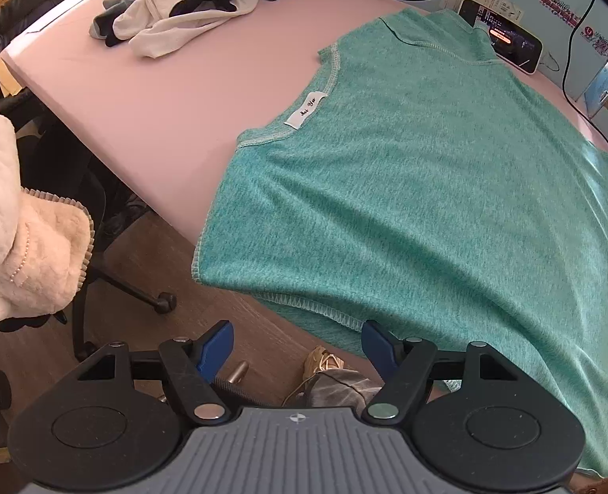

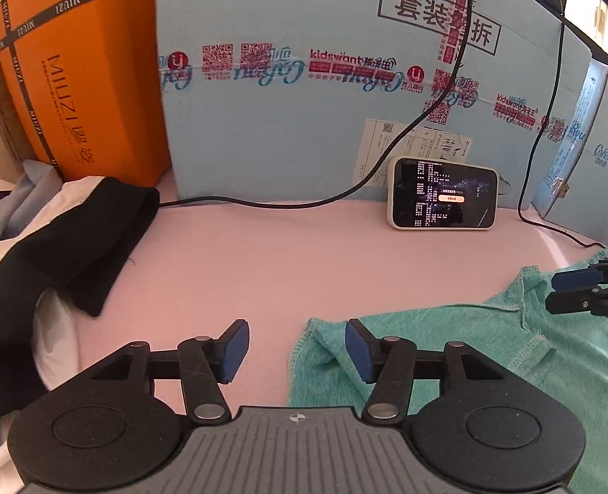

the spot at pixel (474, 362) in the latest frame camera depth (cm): 8.0
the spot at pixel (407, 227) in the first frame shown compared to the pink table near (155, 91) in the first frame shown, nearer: spot at pixel (407, 227) in the first frame shown
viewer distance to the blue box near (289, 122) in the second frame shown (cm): 23.8
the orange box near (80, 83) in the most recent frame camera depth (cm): 18.1
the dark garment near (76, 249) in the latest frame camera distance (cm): 18.7
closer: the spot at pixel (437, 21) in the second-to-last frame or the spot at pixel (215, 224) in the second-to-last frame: spot at pixel (215, 224) in the second-to-last frame
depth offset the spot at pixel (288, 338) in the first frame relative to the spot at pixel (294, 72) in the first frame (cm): 61.1
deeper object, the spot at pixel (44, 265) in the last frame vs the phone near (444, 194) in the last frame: phone near (444, 194) in the last frame
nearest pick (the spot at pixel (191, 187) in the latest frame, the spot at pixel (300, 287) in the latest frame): spot at pixel (300, 287) in the latest frame
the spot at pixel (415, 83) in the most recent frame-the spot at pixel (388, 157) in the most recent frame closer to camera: spot at pixel (415, 83) in the most recent frame
